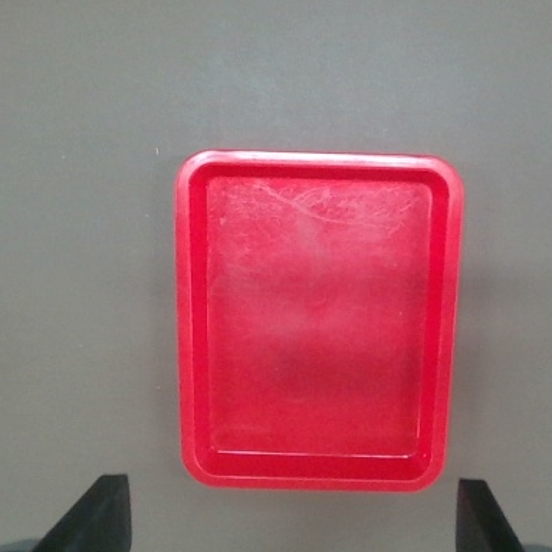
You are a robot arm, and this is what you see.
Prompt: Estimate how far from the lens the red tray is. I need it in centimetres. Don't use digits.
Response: Fifty-six centimetres.

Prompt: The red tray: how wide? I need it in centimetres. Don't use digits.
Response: Twenty-six centimetres.

